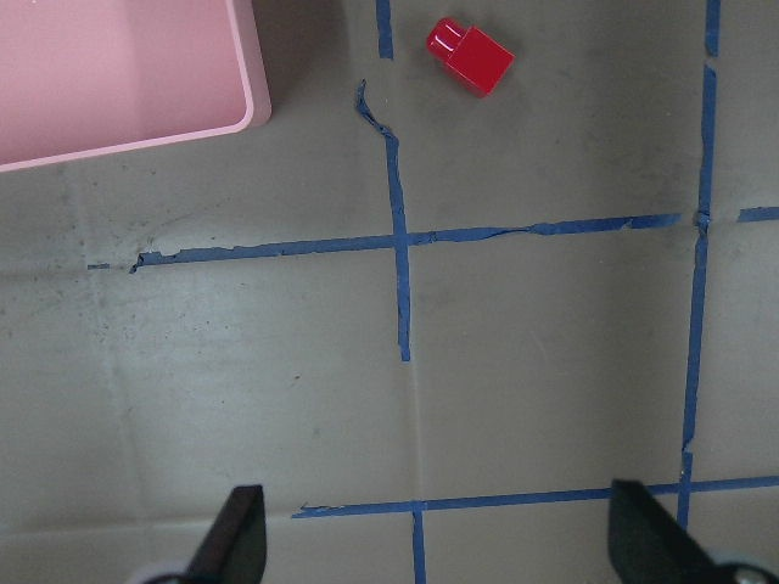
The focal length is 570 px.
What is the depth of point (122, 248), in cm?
44.8
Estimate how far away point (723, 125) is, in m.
0.426
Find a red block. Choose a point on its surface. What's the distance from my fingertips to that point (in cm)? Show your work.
Where the fingertips would meet: at (433, 495), depth ≈ 16.0 cm
Red block: at (469, 54), depth ≈ 38.4 cm
Ahead = object depth − fingertip depth = 38.4 − 16.0 = 22.4 cm
Right of the fingertips ≈ 4.1 cm
Down from the fingertips ≈ -21.9 cm
Distance = √(ahead² + right² + down²) = √(22.4² + 4.1² + (-21.9)²) = 31.6 cm
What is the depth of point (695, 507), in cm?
50.5
